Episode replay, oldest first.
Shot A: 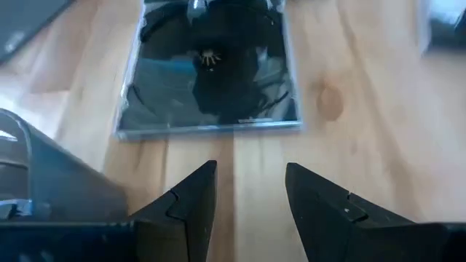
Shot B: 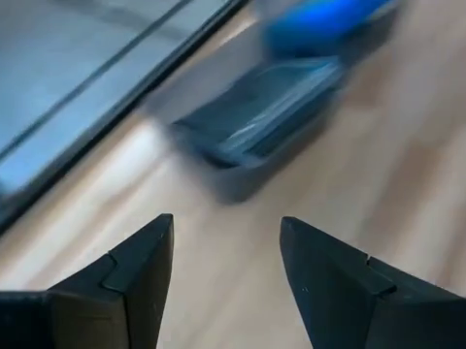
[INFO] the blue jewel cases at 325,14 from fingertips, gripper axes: right 13.4cm, up 11.2cm, forward 32.3cm
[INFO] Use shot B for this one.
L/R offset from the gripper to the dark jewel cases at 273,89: right 6.2cm
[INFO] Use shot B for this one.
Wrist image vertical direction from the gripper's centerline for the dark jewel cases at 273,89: up
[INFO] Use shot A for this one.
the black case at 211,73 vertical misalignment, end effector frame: up 3.8cm
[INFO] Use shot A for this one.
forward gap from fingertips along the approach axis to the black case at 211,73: 7.8cm
